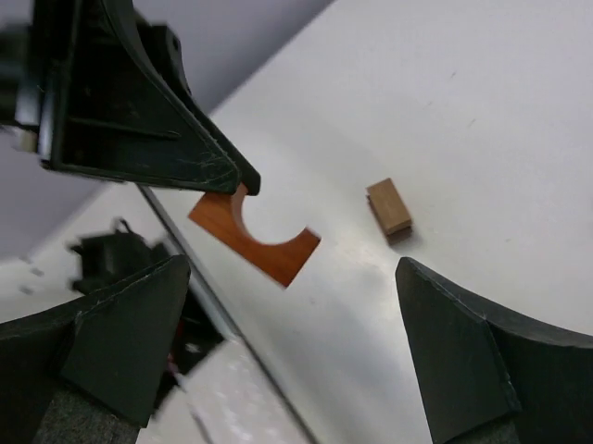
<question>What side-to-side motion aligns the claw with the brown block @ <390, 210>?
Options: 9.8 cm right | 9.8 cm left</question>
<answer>9.8 cm right</answer>
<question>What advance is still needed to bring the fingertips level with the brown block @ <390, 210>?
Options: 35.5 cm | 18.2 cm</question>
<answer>18.2 cm</answer>
